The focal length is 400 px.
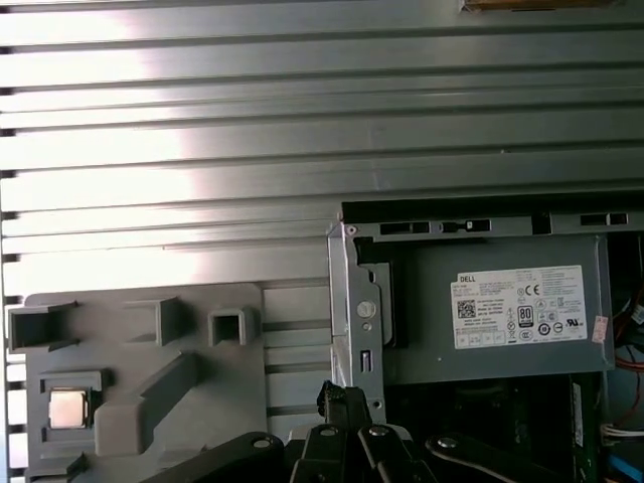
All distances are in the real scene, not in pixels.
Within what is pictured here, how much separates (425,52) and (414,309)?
288mm

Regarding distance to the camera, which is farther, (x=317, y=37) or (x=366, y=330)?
(x=317, y=37)

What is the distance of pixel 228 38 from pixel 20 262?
293 mm

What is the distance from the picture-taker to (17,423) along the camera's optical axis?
36.8 centimetres

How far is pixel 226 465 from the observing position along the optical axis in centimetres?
9.2

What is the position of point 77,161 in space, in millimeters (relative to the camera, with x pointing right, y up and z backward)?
(-234, 82, -378)

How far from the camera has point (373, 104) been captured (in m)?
0.388

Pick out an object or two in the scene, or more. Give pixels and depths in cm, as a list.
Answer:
- grey fixture block [131,332]: 36.8 cm
- cpu [66,408]: 35.0 cm

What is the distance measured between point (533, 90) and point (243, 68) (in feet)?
0.949

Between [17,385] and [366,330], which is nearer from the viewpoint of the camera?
[366,330]

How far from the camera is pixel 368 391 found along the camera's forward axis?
0.675ft

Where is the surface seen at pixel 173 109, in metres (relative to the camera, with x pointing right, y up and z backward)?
(-0.144, 0.133, -0.382)

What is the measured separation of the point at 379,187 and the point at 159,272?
226mm

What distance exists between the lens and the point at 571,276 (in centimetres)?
22.7

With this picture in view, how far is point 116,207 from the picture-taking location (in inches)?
14.87

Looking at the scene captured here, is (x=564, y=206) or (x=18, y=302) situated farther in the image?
(x=18, y=302)

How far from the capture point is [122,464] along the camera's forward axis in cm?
36.3

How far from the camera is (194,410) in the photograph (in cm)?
36.7
